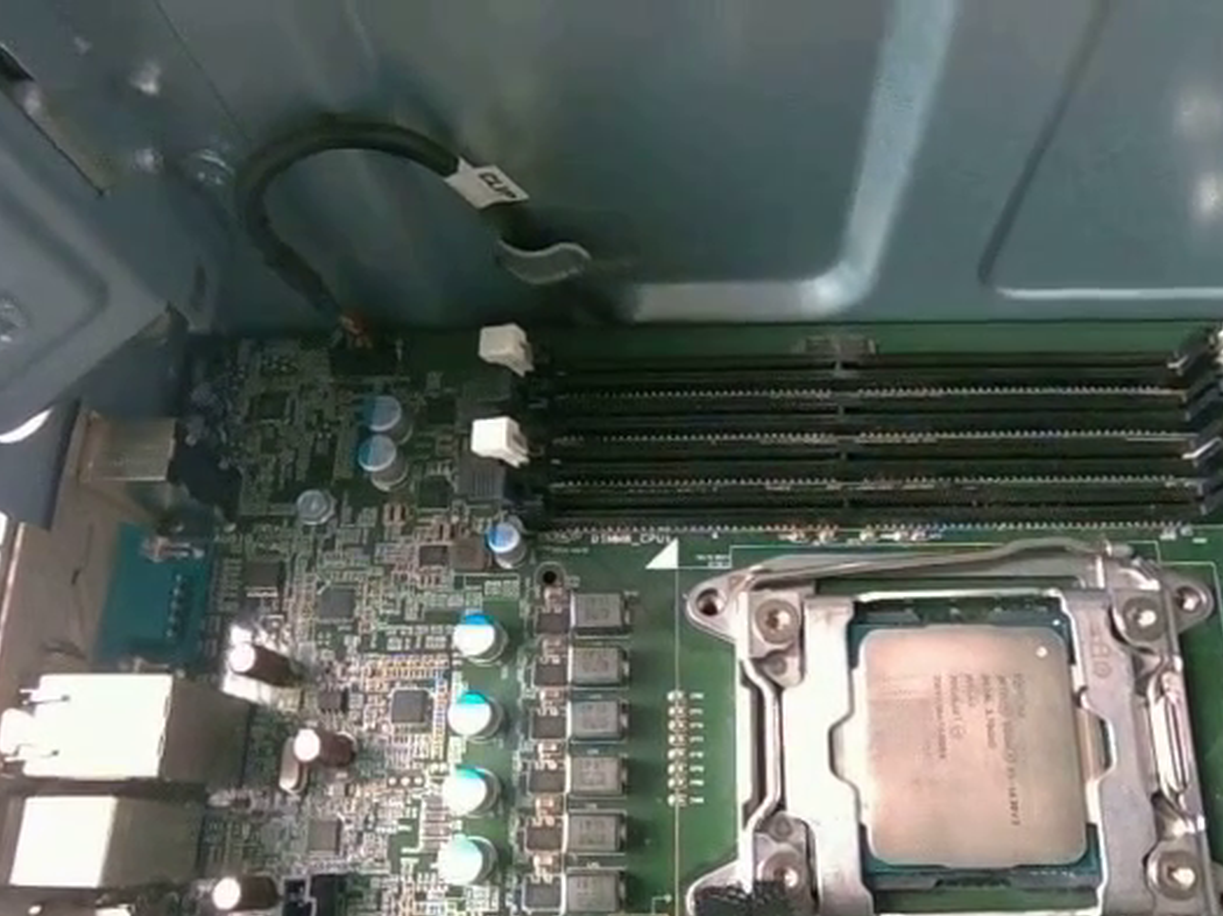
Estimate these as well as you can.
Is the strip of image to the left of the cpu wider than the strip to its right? yes
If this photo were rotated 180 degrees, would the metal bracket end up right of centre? no
